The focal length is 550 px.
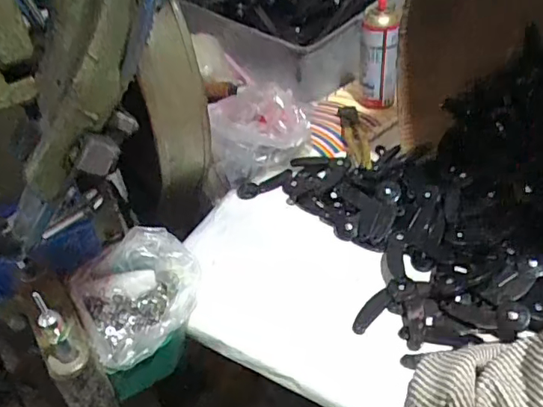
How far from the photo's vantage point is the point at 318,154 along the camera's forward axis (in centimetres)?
83.7

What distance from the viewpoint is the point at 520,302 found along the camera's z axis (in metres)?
0.604

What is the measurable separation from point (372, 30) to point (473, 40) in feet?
0.771

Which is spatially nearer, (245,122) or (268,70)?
(245,122)

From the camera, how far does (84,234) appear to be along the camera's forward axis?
0.575m

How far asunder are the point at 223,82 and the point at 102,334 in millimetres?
443

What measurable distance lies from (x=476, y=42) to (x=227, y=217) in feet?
1.285

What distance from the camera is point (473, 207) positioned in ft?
2.298

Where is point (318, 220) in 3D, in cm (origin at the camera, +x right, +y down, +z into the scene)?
(6.4, 2.4, 75.2)

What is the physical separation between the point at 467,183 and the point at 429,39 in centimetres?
20.4

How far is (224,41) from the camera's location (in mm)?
954

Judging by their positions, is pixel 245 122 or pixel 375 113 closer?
pixel 245 122

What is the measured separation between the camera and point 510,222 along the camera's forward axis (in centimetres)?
69.4

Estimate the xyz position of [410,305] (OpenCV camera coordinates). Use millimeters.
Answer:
(162, 119, 633)

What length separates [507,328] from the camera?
23.26 inches

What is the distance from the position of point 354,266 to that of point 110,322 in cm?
30.3

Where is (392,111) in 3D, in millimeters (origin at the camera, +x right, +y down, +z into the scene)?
(205, -156, 930)

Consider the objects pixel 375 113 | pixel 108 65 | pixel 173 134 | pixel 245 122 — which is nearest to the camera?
pixel 108 65

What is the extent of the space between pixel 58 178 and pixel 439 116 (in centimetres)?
57.9

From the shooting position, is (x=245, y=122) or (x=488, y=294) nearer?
(x=488, y=294)

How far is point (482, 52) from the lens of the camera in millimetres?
684

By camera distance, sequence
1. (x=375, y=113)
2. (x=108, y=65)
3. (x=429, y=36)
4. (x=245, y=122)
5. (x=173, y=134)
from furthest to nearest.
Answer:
(x=375, y=113) → (x=245, y=122) → (x=173, y=134) → (x=429, y=36) → (x=108, y=65)

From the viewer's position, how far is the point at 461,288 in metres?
0.625
